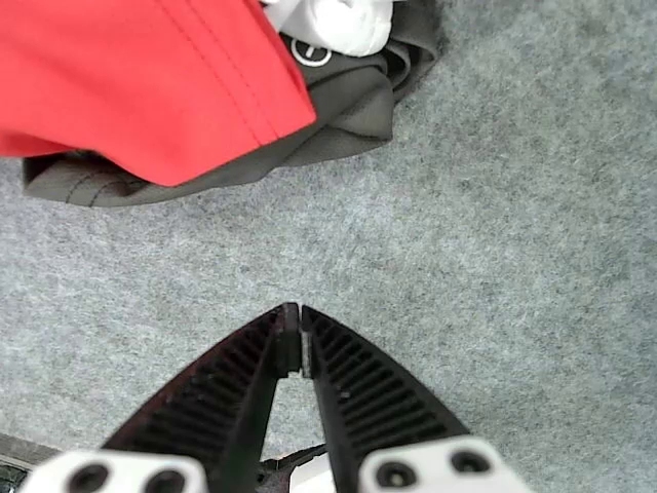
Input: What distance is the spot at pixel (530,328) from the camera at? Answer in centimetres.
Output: 23
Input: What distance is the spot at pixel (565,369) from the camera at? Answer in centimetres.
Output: 24
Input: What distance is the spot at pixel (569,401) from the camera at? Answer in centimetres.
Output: 25
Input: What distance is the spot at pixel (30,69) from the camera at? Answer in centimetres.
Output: 11
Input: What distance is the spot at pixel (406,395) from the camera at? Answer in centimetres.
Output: 10
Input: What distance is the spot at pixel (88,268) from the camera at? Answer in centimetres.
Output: 22
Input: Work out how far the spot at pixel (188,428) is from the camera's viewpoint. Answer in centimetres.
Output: 9
